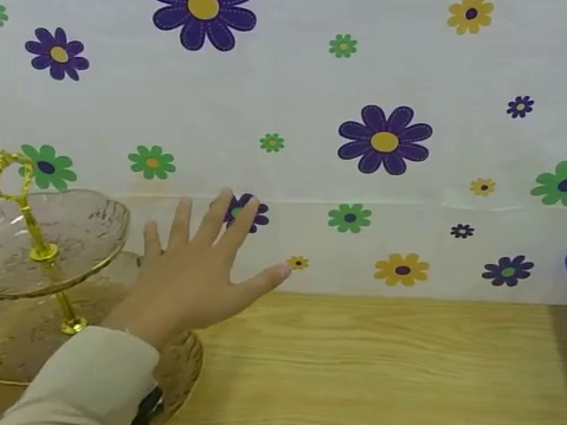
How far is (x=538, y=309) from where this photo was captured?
0.737 metres

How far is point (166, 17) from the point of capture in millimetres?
544

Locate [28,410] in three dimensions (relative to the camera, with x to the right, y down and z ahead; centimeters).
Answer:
(-14.5, 12.5, 34.5)

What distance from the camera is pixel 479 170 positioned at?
2.028 feet

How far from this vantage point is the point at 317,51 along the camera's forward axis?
55.1 centimetres

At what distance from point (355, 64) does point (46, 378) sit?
39.4 centimetres

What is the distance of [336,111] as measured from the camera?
595 millimetres

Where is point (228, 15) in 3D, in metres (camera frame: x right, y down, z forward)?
(-0.050, -0.202, 0.537)

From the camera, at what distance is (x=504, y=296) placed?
752 mm

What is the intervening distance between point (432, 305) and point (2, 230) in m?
0.511

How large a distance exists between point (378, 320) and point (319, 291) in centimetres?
8.9

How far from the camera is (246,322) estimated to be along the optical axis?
2.422 ft

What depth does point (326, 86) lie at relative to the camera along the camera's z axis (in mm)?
575

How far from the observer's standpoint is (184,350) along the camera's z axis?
2.265 feet

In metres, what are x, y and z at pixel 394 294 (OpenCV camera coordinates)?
(0.148, 0.120, 0.769)
